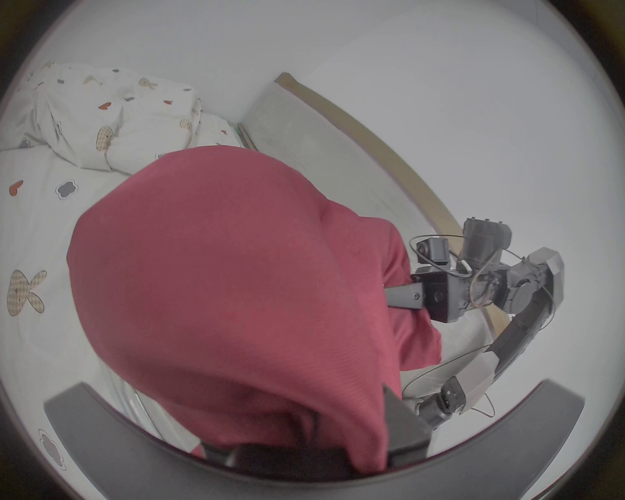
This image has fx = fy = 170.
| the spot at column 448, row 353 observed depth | 33cm |
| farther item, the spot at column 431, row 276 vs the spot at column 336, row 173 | the spot at column 336, row 173 |
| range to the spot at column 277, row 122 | 61cm |
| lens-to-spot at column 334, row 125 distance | 49cm |
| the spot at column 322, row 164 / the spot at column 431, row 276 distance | 47cm |
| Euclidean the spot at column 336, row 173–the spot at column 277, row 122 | 40cm |
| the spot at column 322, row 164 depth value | 50cm |
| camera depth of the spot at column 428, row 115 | 44cm |
